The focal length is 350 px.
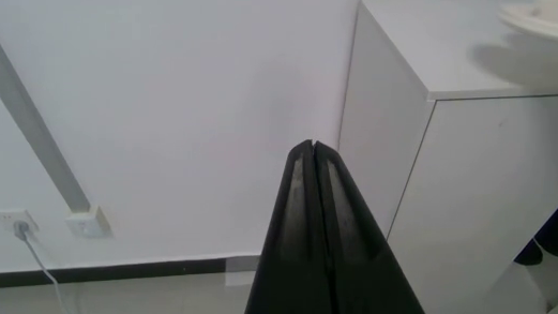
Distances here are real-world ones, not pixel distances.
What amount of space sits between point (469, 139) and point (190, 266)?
0.69m

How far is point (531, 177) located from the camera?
0.37m

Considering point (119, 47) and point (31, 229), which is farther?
point (31, 229)

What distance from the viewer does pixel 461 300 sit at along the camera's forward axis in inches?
23.20

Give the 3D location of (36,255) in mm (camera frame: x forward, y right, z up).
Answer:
(739, -518, -211)

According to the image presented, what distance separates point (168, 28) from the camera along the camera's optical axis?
471mm

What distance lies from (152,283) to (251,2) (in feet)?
2.21

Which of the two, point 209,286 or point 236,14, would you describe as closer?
point 236,14

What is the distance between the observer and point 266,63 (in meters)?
0.52

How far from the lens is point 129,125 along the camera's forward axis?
559 millimetres

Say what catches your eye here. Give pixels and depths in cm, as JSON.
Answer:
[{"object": "black slippers", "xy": [546, 247], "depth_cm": 58.8}]

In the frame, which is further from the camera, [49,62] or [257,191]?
[257,191]

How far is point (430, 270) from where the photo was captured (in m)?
0.49

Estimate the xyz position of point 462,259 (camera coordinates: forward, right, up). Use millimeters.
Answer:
(484, 260, -146)

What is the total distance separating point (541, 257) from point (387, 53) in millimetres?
495

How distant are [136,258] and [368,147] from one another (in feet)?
1.98

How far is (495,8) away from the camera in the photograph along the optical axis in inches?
17.14

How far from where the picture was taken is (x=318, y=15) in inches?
18.95
